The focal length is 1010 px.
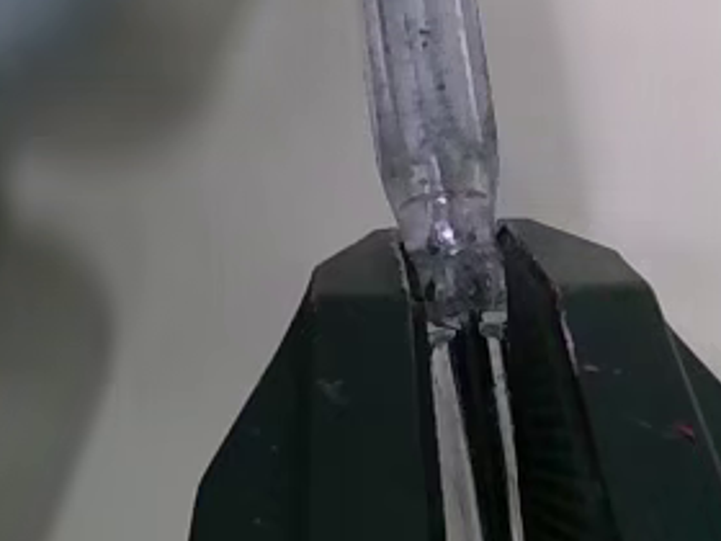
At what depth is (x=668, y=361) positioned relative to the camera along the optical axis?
69 mm

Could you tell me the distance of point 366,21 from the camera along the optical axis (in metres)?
0.103

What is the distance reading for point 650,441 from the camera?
0.064m

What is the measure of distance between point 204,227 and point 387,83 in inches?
1.09

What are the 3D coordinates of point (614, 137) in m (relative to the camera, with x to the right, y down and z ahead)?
(0.030, -0.016, 0.118)

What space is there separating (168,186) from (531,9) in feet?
0.163

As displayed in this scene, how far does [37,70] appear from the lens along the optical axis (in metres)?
0.117

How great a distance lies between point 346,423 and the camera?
6.6cm

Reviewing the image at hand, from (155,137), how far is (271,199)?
16 mm

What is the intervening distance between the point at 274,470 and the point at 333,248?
48 mm

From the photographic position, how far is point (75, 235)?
113 millimetres

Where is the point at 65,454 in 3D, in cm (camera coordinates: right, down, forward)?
(-3.0, 1.9, 10.5)

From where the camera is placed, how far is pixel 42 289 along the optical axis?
0.111 m

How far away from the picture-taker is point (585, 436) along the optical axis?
6.5 cm

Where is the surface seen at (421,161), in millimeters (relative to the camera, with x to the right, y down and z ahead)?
(6, -11, 98)

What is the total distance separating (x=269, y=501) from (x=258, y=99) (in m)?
0.064

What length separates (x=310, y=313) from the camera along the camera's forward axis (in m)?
0.076
